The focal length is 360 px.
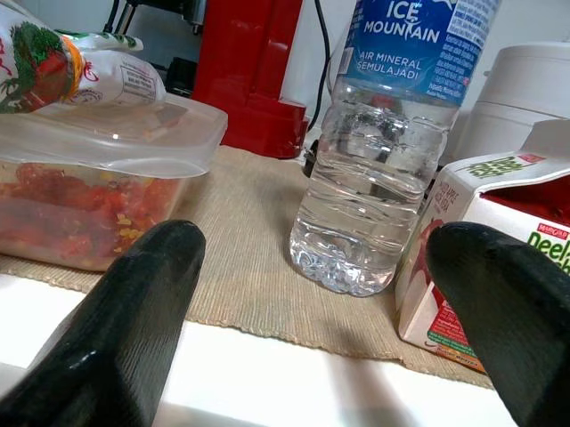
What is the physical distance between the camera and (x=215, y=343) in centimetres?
12.5

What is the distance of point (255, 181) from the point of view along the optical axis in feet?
1.007

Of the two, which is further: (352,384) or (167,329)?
(352,384)

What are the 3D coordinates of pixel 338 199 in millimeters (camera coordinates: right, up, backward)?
(25, 5, -169)

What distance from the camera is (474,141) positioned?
1.503 ft

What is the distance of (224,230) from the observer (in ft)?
0.668

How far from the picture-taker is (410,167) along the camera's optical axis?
15.7 cm

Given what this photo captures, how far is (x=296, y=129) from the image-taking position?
44.8 cm

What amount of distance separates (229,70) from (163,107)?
22.4 centimetres

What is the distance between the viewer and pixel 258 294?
15.8cm

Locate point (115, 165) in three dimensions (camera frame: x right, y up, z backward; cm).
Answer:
(-5.1, 1.4, -10.8)

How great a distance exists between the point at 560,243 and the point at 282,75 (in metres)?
0.367

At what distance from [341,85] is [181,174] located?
84 mm

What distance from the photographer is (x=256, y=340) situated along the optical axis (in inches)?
5.19

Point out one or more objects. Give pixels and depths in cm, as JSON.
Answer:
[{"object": "bottle", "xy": [392, 151], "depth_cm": 15.5}, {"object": "lidded plastic tub", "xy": [90, 179], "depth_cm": 11.3}, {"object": "opened juice carton", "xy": [429, 305], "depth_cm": 14.2}]

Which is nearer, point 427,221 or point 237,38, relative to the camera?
point 427,221

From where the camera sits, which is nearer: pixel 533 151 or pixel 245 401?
pixel 245 401

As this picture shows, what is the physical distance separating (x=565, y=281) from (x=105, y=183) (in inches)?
4.77
